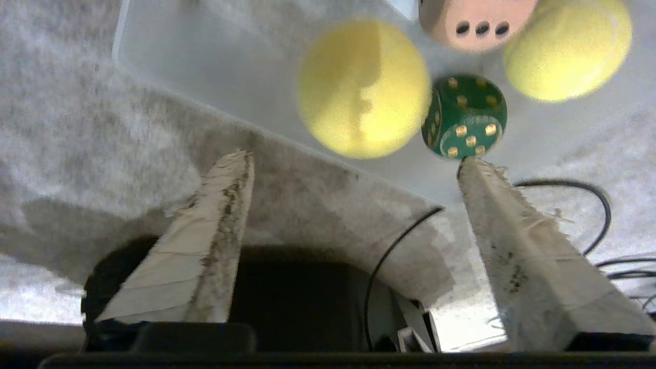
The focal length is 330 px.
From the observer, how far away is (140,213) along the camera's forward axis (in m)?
0.39

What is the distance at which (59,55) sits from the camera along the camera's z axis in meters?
0.23

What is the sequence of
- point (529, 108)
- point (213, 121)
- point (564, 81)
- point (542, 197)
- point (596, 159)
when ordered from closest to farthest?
point (564, 81) < point (529, 108) < point (213, 121) < point (596, 159) < point (542, 197)

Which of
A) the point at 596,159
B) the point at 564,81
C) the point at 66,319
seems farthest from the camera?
the point at 66,319

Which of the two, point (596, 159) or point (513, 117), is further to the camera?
point (596, 159)

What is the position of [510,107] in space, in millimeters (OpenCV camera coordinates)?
(148, -65, 266)

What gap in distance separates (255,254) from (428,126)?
0.32m

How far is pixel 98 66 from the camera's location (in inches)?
9.50

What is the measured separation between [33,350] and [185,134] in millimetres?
841

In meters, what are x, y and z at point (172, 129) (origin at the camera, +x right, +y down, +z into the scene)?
(-0.139, -0.051, 0.293)

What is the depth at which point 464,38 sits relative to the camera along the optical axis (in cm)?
18.8

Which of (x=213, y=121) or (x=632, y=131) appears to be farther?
(x=632, y=131)

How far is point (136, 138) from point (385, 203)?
0.905 ft

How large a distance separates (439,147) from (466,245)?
0.32 metres

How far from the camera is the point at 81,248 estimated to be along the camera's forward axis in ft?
1.45

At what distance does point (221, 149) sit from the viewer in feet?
1.03

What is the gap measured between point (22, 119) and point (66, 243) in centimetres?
22.0

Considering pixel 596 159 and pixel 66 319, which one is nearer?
pixel 596 159

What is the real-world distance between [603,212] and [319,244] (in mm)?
414

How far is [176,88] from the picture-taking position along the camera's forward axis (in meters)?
0.26

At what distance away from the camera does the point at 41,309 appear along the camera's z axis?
59.4cm

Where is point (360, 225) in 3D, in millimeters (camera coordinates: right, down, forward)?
(43, 52, 446)

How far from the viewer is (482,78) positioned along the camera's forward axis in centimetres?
26.2
